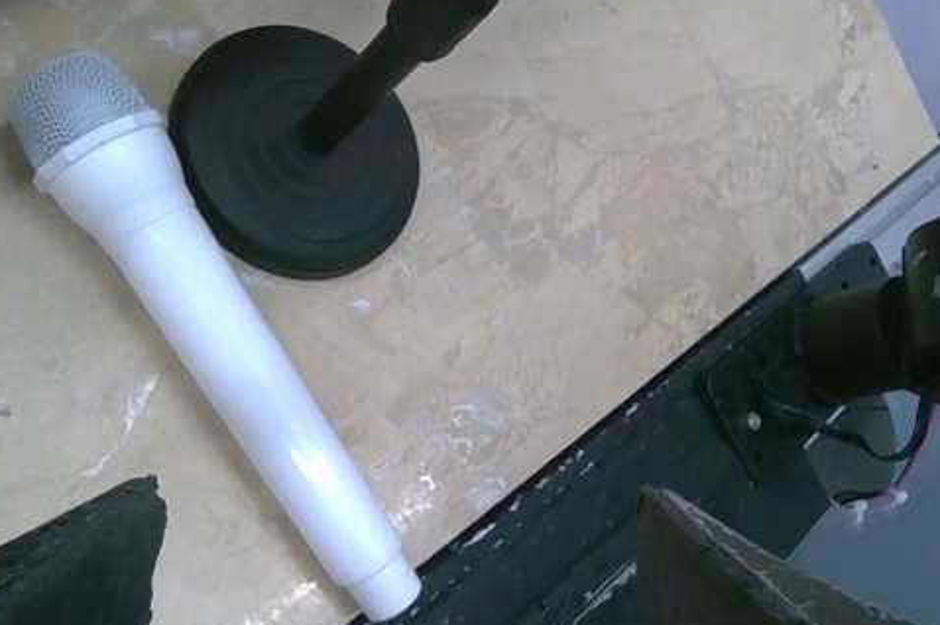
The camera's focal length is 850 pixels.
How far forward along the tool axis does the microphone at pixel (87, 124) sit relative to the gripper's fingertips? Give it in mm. 163 mm
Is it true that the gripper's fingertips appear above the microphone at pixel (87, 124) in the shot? no
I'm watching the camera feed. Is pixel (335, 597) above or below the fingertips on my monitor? below
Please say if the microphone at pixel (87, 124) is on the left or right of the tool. left
